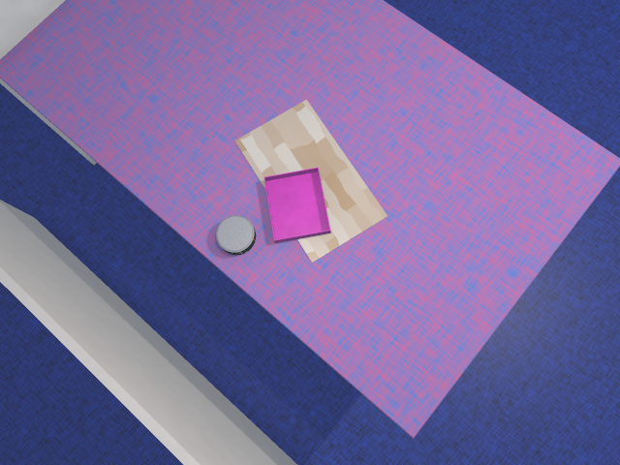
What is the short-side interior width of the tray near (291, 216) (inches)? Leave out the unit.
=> 4.8
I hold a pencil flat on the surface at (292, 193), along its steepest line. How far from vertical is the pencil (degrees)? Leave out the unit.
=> 90
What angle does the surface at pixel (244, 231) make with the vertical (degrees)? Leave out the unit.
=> 90
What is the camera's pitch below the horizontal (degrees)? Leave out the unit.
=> 74
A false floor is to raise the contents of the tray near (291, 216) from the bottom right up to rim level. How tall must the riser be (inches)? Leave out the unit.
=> 0.9
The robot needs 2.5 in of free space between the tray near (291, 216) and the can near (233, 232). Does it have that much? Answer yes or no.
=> No.
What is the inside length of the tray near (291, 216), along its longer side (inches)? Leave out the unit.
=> 5.8
